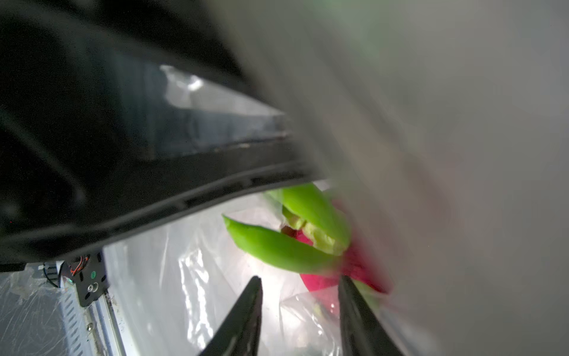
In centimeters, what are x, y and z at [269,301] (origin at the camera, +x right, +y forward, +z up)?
(-2.9, 23.7, -14.3)

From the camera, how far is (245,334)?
72mm

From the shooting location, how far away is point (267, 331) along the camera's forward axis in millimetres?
229

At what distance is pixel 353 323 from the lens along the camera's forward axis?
7.1cm

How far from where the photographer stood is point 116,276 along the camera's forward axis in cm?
31.3

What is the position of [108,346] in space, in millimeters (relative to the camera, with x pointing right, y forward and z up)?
(-266, 286, -231)

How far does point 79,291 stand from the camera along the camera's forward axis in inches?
12.30

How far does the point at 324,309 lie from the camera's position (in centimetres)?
21.6

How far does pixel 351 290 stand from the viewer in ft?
0.28

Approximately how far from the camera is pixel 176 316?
0.880 feet

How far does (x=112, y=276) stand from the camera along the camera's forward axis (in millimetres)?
315

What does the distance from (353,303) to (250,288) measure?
0.139 feet

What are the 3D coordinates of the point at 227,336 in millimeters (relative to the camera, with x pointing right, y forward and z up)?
(-21, 63, -49)
